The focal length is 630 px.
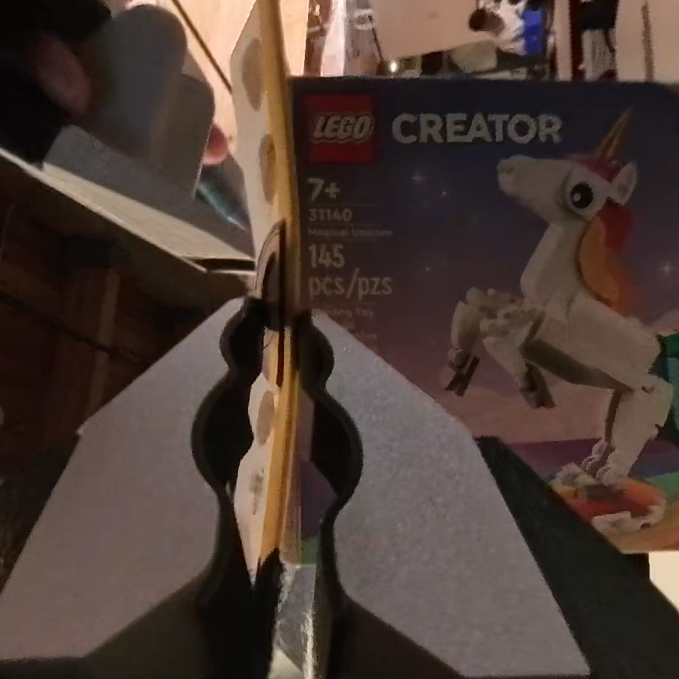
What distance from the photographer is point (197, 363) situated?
4.28 inches

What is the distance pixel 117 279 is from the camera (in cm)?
374.9

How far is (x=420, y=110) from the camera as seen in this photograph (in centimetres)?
18.9

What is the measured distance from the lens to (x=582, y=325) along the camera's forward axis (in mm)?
193

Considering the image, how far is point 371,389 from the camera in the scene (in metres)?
0.107
